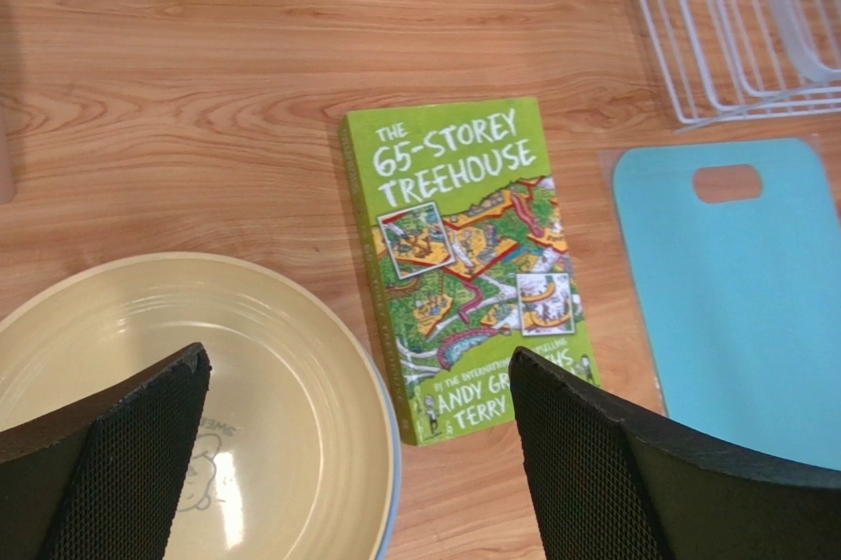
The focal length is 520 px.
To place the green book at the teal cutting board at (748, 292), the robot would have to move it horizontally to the right in the image.
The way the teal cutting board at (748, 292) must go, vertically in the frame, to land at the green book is up.
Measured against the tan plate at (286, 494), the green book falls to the right in the image.
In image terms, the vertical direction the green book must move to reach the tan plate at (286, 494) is down.
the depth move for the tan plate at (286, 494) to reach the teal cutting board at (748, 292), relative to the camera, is farther
